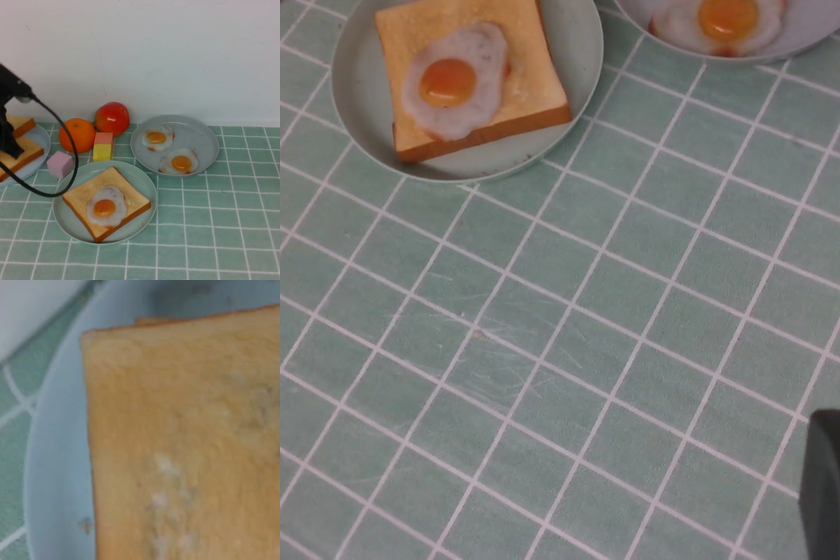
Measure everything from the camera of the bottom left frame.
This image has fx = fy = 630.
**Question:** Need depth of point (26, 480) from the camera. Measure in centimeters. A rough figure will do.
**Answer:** around 24 centimeters

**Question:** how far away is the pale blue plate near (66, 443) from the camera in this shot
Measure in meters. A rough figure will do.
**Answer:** around 0.25 meters

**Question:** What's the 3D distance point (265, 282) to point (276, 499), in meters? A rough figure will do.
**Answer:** around 0.11 meters

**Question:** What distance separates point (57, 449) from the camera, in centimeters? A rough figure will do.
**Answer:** around 24 centimeters

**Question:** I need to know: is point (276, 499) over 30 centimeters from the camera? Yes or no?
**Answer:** no

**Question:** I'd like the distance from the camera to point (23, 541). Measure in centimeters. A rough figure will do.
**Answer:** around 27 centimeters

